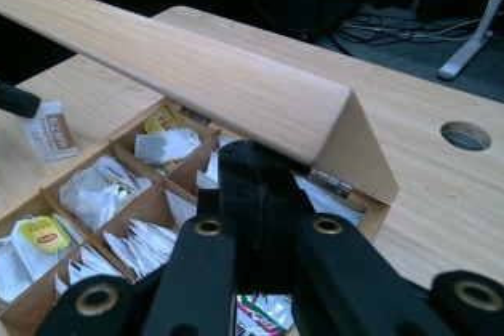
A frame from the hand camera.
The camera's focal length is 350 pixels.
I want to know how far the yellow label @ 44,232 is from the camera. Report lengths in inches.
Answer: 10.2in
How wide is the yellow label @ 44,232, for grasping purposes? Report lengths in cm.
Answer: 2.3cm
